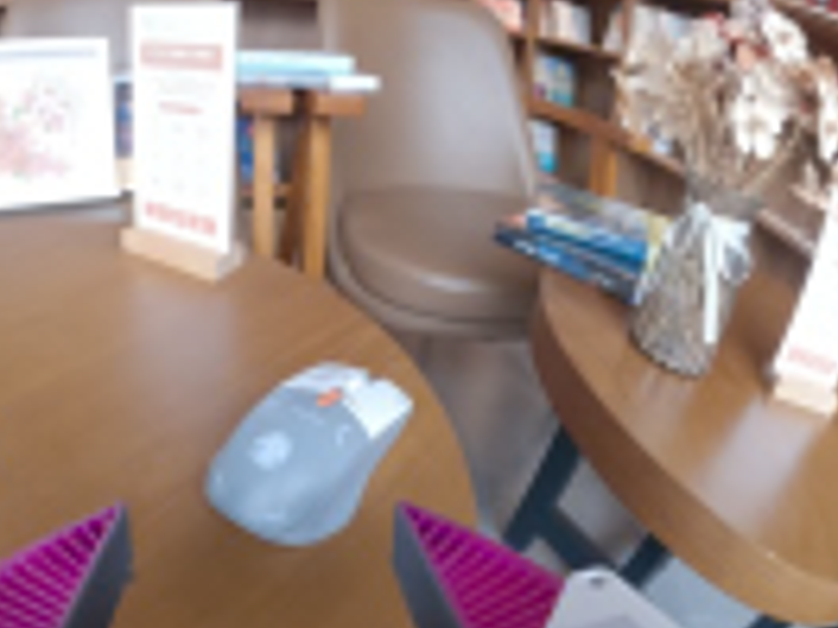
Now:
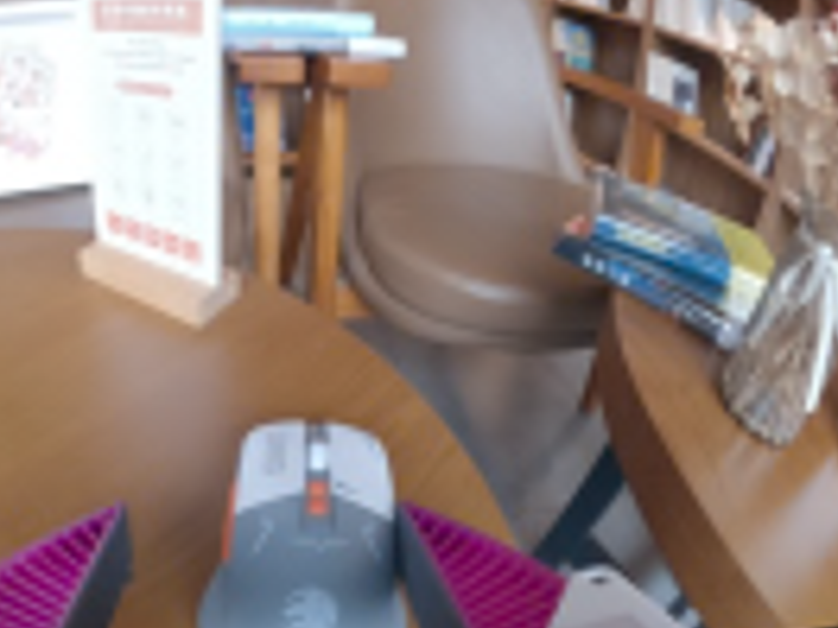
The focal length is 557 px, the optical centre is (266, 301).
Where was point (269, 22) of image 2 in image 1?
[266, 61]
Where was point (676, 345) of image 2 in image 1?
[597, 308]
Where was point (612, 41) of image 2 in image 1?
[591, 74]
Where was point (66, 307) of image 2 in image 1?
[113, 270]
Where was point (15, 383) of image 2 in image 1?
[80, 314]
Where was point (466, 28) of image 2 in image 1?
[439, 66]
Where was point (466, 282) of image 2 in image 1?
[430, 276]
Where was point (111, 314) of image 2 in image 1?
[148, 274]
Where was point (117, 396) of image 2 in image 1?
[157, 321]
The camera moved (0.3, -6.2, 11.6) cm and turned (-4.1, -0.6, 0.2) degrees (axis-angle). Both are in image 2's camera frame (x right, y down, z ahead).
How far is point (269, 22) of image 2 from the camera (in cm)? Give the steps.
Match in image 1: (266, 61)
Lens distortion: too large to triangulate
Depth ≈ 58.0 cm
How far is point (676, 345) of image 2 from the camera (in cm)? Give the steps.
Match in image 1: (597, 308)
Lens distortion: too large to triangulate
Depth ≈ 32.6 cm
